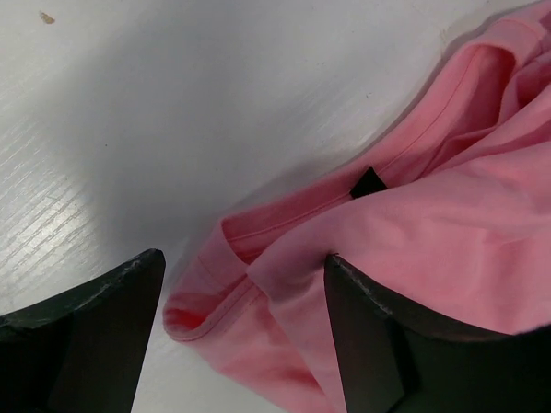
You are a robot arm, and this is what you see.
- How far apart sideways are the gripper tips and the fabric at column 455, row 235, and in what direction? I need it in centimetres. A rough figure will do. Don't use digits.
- nine centimetres right
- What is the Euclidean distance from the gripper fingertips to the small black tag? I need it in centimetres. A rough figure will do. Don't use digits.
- seven centimetres
